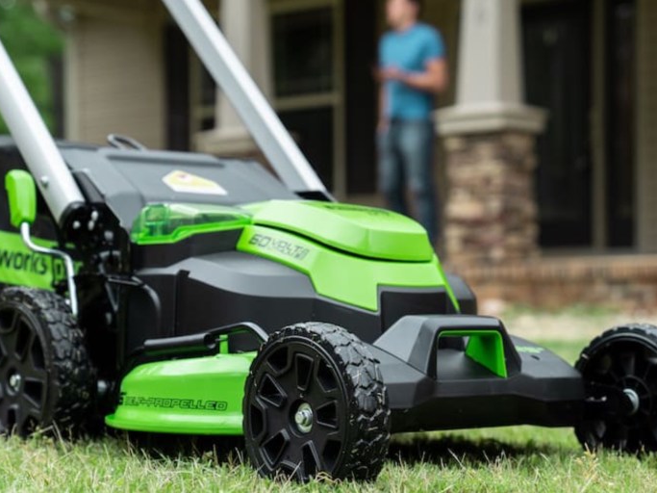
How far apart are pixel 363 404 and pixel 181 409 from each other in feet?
2.55

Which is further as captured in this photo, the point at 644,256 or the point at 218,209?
the point at 644,256

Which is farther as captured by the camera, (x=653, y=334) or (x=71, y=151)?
(x=71, y=151)

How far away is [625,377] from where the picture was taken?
3.71 metres

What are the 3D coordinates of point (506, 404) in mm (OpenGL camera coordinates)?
(443, -394, -3381)

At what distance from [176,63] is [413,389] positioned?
39.3 feet

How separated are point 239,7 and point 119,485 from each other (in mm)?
8386

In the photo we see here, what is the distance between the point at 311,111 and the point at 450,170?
12.9ft

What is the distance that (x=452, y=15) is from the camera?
12296 millimetres

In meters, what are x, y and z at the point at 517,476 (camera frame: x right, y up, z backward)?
(0.44, -0.54, -3.18)

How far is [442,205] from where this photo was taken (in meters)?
12.4

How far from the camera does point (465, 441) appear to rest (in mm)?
4073

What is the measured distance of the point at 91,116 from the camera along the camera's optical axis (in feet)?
51.8

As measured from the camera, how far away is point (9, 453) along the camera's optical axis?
3483 mm

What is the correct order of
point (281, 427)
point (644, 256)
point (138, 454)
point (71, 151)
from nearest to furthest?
1. point (281, 427)
2. point (138, 454)
3. point (71, 151)
4. point (644, 256)

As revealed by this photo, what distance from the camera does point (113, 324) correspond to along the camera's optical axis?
3906 mm

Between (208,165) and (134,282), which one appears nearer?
(134,282)

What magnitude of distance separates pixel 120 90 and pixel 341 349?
501 inches

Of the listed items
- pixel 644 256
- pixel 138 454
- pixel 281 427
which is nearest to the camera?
pixel 281 427

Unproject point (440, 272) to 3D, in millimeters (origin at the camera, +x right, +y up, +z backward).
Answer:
(309, -71, -3756)

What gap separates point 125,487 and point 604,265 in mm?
6751

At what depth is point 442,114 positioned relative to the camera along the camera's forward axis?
31.8ft

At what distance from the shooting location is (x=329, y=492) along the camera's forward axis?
2.87m
